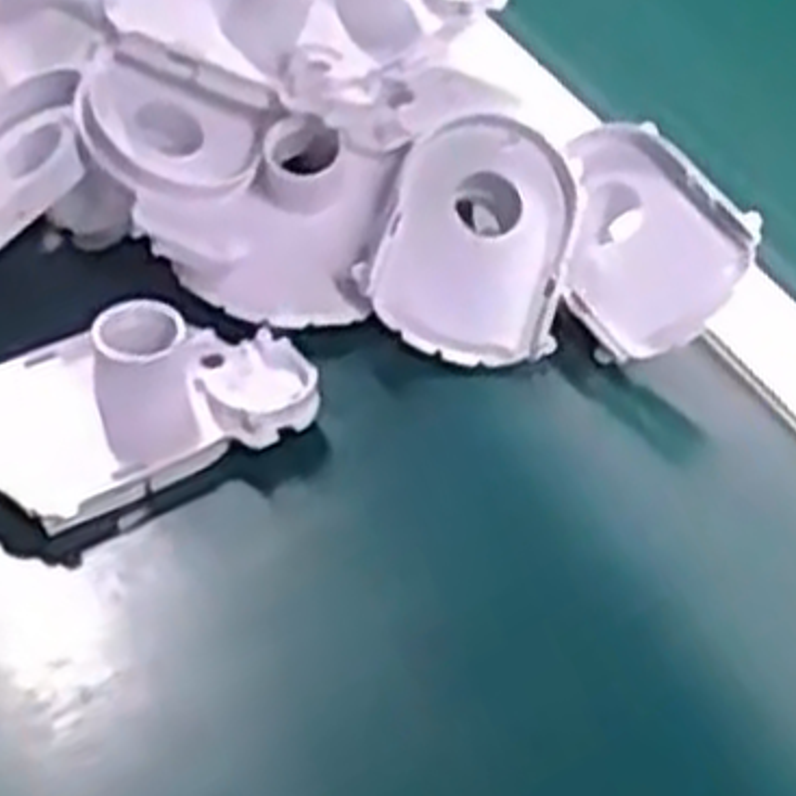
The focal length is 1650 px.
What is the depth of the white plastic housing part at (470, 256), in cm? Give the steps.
Edges: (470, 113), (470, 368)
Real size ≈ 8.7 cm
Size in the image = 368 - 113 = 255 px
Depth = focal length × real size / size in the image = 1650 × 8.7 / 255 = 56.3 cm
